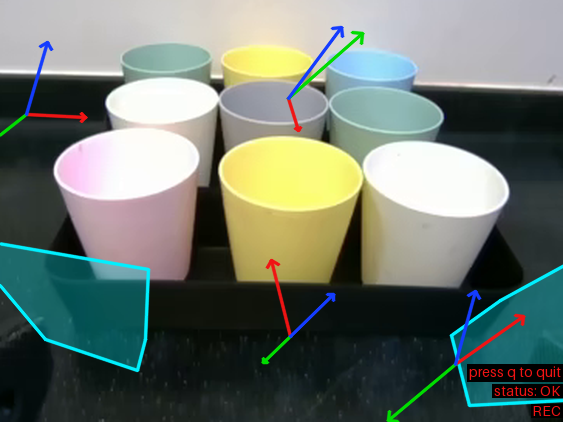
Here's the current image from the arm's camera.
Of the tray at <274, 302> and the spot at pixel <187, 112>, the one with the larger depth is the spot at pixel <187, 112>.
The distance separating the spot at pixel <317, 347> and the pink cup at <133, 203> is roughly 12.6 centimetres.
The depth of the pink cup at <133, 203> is 24.2 centimetres.
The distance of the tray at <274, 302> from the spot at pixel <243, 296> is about 1.7 centimetres.
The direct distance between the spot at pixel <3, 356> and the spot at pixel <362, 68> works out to 39.3 centimetres.
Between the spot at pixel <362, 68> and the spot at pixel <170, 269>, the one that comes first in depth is the spot at pixel <170, 269>.
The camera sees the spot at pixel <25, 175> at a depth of 39.9 centimetres.
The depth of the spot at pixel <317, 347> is 27.8 centimetres.
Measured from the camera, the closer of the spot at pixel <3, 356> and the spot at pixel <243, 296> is the spot at pixel <3, 356>.
